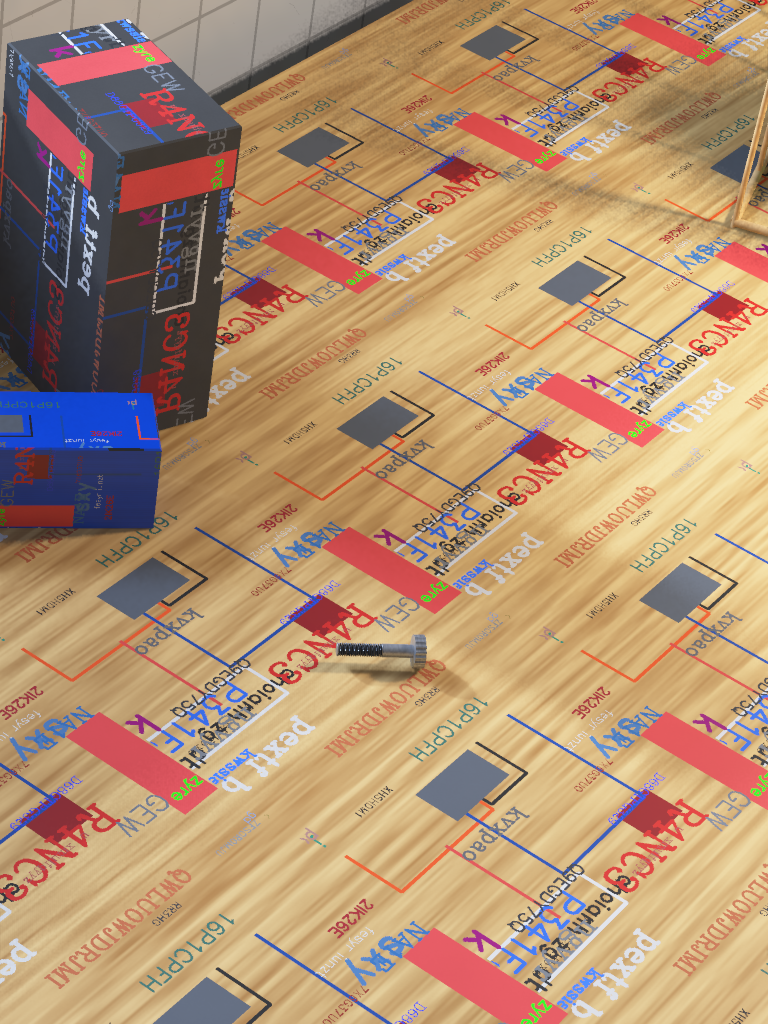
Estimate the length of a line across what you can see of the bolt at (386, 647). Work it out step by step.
True span ~ 3.8 cm
Edges: (336, 643), (426, 651)
Span in pixels = sqrt((426 - 336)**2 + (651 - 643)**2) = 90 px
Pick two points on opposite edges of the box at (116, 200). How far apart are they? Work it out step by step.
True span ~ 16.8 cm
Edges: (105, 392), (128, 19)
Span in pixels = sqrt((128 - 105)**2 + (392 - 19)**2) = 374 px
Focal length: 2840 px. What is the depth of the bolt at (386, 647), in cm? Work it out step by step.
Depth = focal length * true span / span in pixels = 2840 * 3.8 / 90 = 119.9 cm
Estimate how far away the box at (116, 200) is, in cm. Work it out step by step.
Depth = focal length * true span / span in pixels = 2840 * 16.8 / 374 = 127.6 cm
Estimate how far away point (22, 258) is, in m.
1.296
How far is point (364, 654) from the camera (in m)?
1.198
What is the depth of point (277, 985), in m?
1.058
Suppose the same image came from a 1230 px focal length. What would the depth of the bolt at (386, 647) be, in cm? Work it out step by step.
Depth = focal length * true span / span in pixels = 1230 * 3.8 / 90 = 51.9 cm
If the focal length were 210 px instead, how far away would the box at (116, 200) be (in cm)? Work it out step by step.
Depth = focal length * true span / span in pixels = 210 * 16.8 / 374 = 9.4 cm
